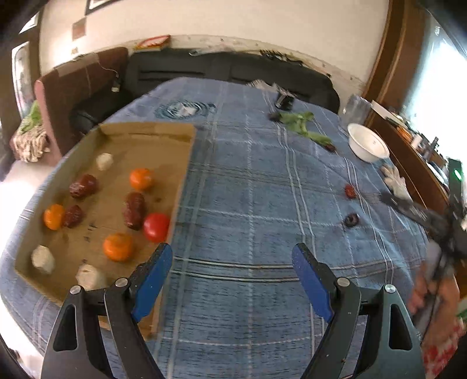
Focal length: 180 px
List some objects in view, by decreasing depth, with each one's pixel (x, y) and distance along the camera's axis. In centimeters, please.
black leather sofa: [145, 70], 109.2 cm
clear plastic container: [357, 109], 43.0 cm
white bowl: [367, 145], 42.3 cm
green leafy vegetable: [296, 122], 42.2 cm
dried red date: [350, 192], 27.9 cm
cardboard box: [109, 152], 25.6 cm
white mushroom: [104, 161], 22.0 cm
orange fruit: [141, 179], 20.5 cm
dried red date: [87, 185], 18.1 cm
dried red date: [134, 211], 17.2 cm
red tomato: [156, 225], 16.6 cm
orange fruit: [117, 247], 14.1 cm

